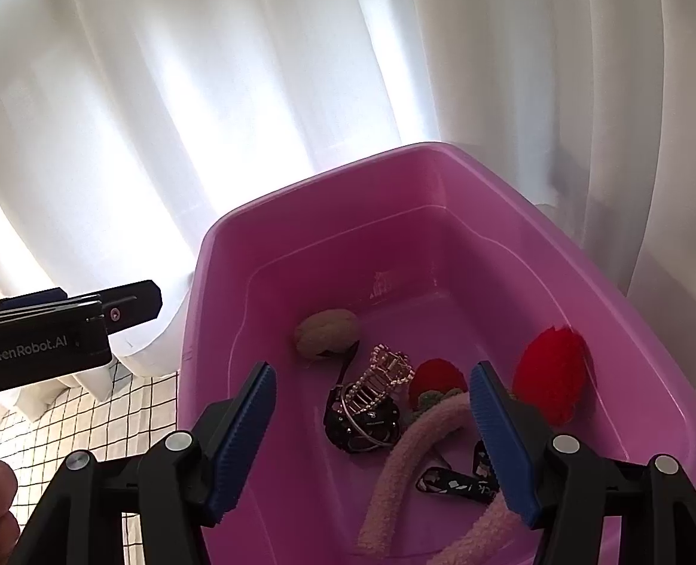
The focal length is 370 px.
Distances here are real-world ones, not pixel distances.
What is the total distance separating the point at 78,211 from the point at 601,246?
0.548 meters

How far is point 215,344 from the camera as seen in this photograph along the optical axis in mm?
229

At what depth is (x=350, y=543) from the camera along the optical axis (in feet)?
0.740

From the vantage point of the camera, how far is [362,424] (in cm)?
26.8

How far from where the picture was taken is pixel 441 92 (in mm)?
329

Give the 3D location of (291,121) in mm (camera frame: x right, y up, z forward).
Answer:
(-67, 186, 392)

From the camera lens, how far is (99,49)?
0.272 metres

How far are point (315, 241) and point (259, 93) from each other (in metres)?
0.191

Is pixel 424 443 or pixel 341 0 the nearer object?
pixel 424 443

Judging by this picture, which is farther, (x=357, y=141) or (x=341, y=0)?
(x=357, y=141)

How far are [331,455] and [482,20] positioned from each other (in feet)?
1.325

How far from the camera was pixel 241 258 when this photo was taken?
12.70 inches

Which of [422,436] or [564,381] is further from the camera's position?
[422,436]

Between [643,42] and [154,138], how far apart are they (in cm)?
45.1

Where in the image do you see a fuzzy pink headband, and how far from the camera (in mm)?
(401, 462), 239 mm

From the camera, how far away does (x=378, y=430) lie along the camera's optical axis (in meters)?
0.268

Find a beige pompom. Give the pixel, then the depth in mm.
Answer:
(326,330), 342 mm

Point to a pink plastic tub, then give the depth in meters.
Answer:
(660, 357), 0.121 meters

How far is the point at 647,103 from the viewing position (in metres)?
0.151

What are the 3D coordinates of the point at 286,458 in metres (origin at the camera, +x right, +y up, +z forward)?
(-0.046, -0.126, 0.240)
